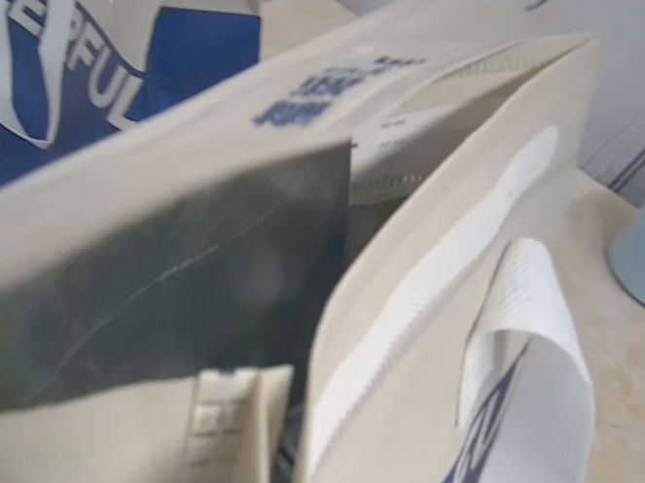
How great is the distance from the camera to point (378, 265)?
0.366 ft

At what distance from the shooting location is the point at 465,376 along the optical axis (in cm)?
15.5

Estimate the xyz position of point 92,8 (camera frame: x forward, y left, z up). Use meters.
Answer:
(0.290, 0.103, 0.095)

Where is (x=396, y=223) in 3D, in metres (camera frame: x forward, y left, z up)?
(0.117, -0.012, 0.002)

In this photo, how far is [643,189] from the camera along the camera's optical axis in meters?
0.71

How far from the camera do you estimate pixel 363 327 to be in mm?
109

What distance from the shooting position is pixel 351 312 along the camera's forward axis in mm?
105

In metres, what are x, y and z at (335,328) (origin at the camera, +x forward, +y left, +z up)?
(0.101, -0.001, -0.013)

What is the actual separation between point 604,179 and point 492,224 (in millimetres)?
632

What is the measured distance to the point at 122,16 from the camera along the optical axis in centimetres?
28.3

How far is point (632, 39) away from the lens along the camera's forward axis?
2.220 feet

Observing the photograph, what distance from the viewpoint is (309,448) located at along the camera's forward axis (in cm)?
9.2

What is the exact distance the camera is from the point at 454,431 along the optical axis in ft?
0.52
